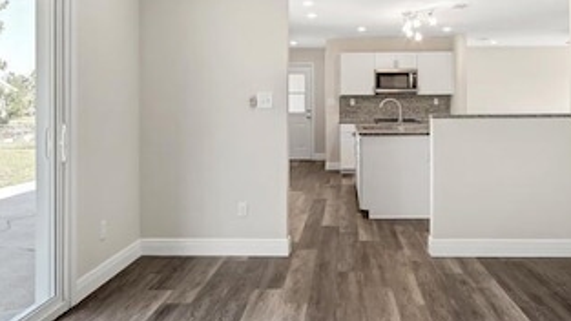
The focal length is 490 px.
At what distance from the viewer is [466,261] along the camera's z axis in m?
3.76

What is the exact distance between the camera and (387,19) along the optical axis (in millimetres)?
6636

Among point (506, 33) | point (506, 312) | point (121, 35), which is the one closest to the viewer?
point (506, 312)

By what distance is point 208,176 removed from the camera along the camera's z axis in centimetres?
408

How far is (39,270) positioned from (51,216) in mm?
310

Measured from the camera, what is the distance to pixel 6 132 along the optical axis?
268 cm

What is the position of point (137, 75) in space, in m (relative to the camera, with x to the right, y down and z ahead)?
(-1.17, -0.71, 4.02)

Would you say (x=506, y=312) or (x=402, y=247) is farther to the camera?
(x=402, y=247)

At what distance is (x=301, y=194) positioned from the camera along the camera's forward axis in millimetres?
6743

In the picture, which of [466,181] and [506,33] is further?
[506,33]

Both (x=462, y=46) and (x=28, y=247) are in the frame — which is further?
(x=462, y=46)

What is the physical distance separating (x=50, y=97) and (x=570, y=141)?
12.1 feet

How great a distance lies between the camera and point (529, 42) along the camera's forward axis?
8.70 metres

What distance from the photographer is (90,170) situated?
11.1ft

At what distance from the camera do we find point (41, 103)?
2.94m

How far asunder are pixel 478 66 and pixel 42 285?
8690 millimetres

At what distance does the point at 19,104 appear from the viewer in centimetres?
277

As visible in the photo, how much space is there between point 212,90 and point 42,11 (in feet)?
4.58

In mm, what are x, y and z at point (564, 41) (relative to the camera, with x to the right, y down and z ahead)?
(5220, -2233, 8442)

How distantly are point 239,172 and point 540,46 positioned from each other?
7.80m

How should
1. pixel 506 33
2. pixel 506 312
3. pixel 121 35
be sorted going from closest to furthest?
1. pixel 506 312
2. pixel 121 35
3. pixel 506 33

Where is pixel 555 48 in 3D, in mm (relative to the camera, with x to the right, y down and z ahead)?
(5432, -2257, 9114)

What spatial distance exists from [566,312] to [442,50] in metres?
6.25
